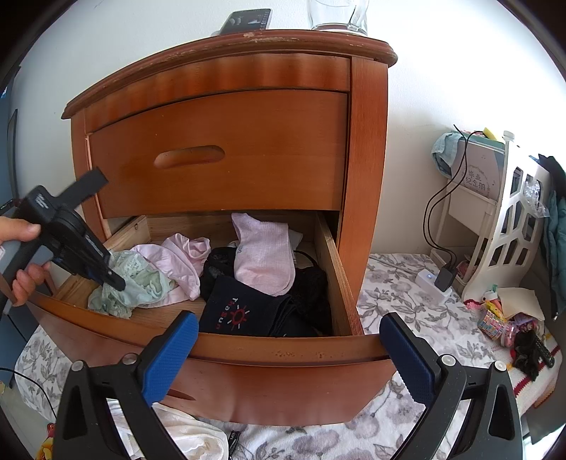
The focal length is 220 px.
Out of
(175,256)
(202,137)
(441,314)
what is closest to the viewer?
(202,137)

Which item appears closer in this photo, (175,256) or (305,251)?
(175,256)

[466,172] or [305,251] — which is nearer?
[305,251]

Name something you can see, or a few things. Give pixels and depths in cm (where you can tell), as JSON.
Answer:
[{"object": "white rack", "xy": [509, 219]}, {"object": "floral cloth", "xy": [406, 293], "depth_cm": 51.5}, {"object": "glass", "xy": [338, 15]}]

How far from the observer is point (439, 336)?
0.381m

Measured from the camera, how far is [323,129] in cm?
21.8

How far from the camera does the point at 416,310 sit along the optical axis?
0.459 metres

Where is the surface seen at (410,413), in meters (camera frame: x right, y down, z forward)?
(0.208, 0.282, 0.244)

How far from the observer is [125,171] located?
0.762 feet

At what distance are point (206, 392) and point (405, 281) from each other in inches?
23.23

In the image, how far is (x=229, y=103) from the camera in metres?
0.200

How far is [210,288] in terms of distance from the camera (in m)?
0.266

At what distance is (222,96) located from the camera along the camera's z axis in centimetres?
19.5

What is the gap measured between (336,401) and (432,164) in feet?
2.345

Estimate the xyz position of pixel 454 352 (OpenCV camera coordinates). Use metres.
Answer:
(0.367, 0.230, 0.332)

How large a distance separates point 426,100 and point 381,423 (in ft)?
2.665

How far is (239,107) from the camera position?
20.4 centimetres

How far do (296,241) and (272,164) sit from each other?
0.142 metres
